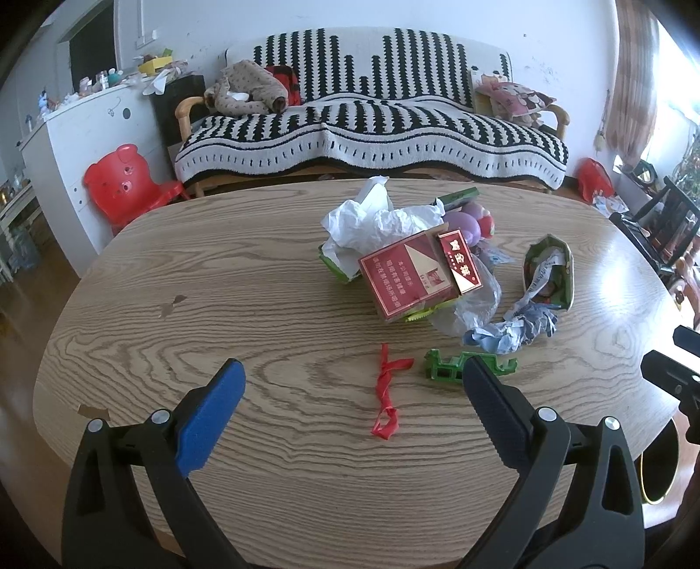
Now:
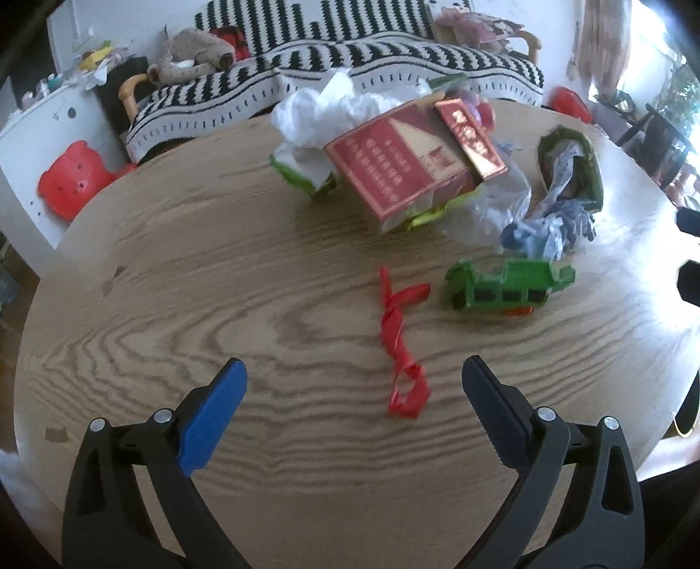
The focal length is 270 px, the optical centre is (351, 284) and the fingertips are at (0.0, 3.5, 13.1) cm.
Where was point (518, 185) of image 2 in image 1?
[490, 297]
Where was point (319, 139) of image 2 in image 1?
[355, 243]
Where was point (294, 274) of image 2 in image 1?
[325, 337]
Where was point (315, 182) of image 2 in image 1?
[348, 276]
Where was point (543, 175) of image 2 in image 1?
[525, 278]
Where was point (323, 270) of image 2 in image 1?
[344, 338]
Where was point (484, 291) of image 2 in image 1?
[445, 370]
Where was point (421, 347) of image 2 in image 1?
[400, 399]
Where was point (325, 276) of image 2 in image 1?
[346, 342]
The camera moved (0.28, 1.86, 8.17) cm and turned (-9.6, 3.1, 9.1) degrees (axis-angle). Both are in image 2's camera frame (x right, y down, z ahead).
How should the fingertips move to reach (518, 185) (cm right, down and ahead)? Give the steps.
Match in image 1: (490, 297)
Lens distortion: too large to triangulate
Depth by eye: about 14.2 cm
Right of the camera: about 10.8 cm
Down from the camera: about -6.4 cm
From the fingertips = (right, down, depth) - fingertips = (10.8, -6.4, 14.2) - (0.0, 3.5, 13.1) = (10.8, -9.9, 1.1) cm
Between the fingers? no
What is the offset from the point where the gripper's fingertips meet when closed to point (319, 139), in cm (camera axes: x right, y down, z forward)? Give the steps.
Match in image 1: (355, 243)
Lens distortion: too large to triangulate
Depth by eye: about 16.4 cm
Right of the camera: about -2.2 cm
Down from the camera: about -9.8 cm
From the fingertips = (right, down, depth) - fingertips = (-2.2, -9.8, 16.4) - (0.0, 3.5, 13.1) = (-2.2, -13.3, 3.3) cm
Between the fingers? no
